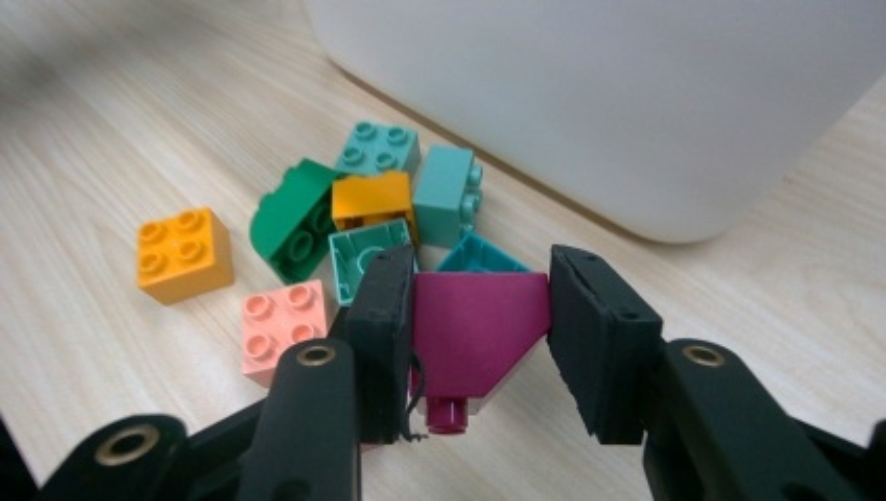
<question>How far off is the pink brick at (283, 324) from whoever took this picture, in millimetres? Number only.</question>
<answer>168</answer>
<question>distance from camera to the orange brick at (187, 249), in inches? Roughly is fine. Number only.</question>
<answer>7</answer>
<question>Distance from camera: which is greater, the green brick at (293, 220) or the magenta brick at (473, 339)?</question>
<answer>green brick</answer>
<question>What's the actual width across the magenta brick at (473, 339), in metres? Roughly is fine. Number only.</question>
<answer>0.02</answer>
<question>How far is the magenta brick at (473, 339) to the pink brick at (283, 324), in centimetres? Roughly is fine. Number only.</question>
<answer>10</answer>
